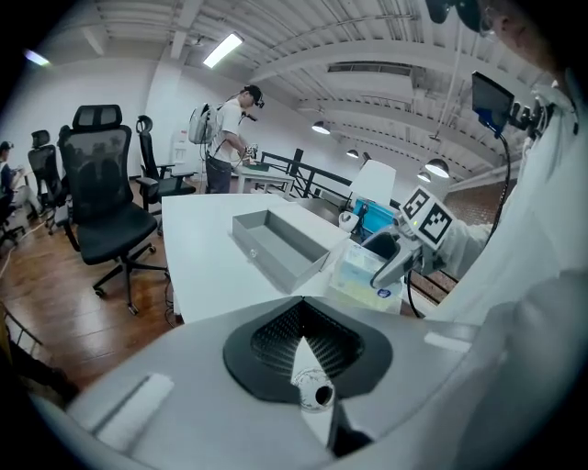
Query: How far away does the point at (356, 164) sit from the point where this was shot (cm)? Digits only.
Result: 475.3
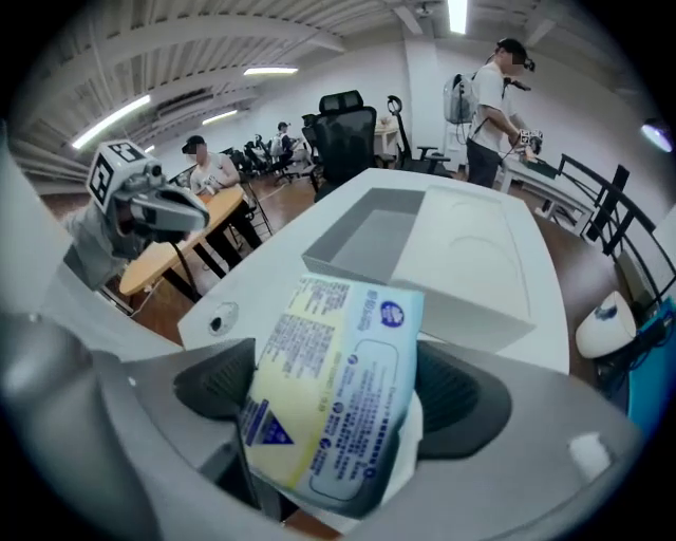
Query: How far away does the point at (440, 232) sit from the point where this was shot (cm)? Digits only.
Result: 16.8
